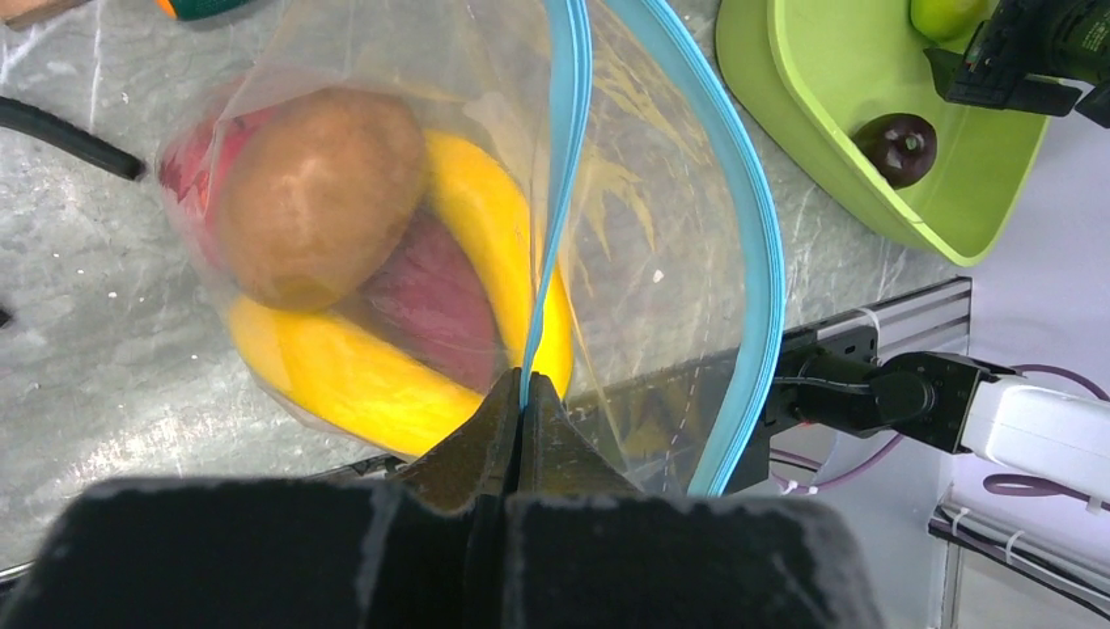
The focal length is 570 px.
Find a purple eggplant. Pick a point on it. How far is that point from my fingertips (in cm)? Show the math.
Where the fingertips would meet: at (530, 384), depth ≈ 14.9 cm
Purple eggplant: at (895, 138), depth ≈ 45.0 cm
Ahead = object depth - fingertip depth = 45.0 - 14.9 = 30.1 cm
Right of the fingertips ≈ 28.1 cm
Down from the fingertips ≈ -16.2 cm
Total distance = √(ahead² + right² + down²) = √(30.1² + 28.1² + (-16.2)²) = 44.2 cm
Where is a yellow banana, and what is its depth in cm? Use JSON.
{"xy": [479, 203], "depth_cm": 23.2}
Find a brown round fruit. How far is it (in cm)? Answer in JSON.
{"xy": [317, 195], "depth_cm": 19.4}
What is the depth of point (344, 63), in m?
0.304
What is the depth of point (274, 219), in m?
0.190
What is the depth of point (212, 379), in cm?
28.6
